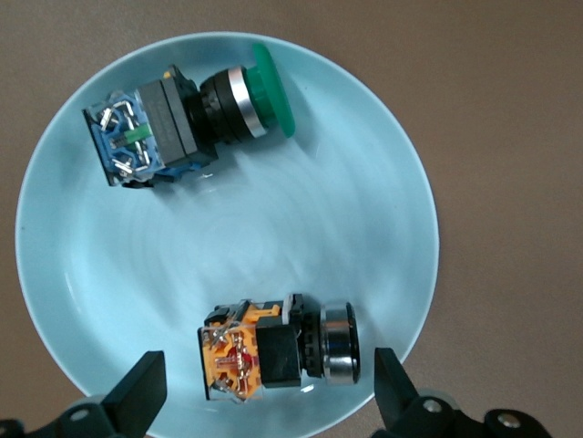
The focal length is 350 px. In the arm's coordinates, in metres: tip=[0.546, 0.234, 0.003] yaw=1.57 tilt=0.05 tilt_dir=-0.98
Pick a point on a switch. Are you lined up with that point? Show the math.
Switch: pixel (278, 352)
Spot straight below the gripper: (272, 356)
Gap right in the image ~ 0.005 m
Gap up in the image ~ 0.012 m
Image right, in the arm's axes = (cos(yaw), sin(yaw)) = (cos(1.57), sin(1.57)) = (0.001, 1.000)
Image up, in the arm's axes = (-sin(yaw), cos(yaw)) = (-1.000, 0.001)
Move = gap right * image right + gap up * image up = 0.005 * (0.001, 1.000) + 0.012 * (-1.000, 0.001) = (-0.012, 0.005) m
New position = tip + move = (0.546, 0.234) + (-0.012, 0.005) = (0.534, 0.239) m
Distance to move = sqrt((-0.012)**2 + 0.005**2) = 0.013 m
Lined up (within 0.02 m)? 0.013 < 0.02, so yes
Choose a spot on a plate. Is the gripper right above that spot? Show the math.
Plate: pixel (300, 227)
Spot straight below the gripper: (272, 356)
Gap right in the image ~ 0.014 m
Gap up in the image ~ 0.059 m
Image right, in the arm's axes = (cos(yaw), sin(yaw)) = (cos(1.57), sin(1.57)) = (0.001, 1.000)
Image up, in the arm's axes = (-sin(yaw), cos(yaw)) = (-1.000, 0.001)
Move = gap right * image right + gap up * image up = 0.014 * (0.001, 1.000) + 0.059 * (-1.000, 0.001) = (-0.059, 0.014) m
New position = tip + move = (0.546, 0.234) + (-0.059, 0.014) = (0.487, 0.248) m
Distance to move = sqrt((-0.059)**2 + 0.014**2) = 0.061 m
Lined up (within 0.02 m)? 0.061 >= 0.02, so no
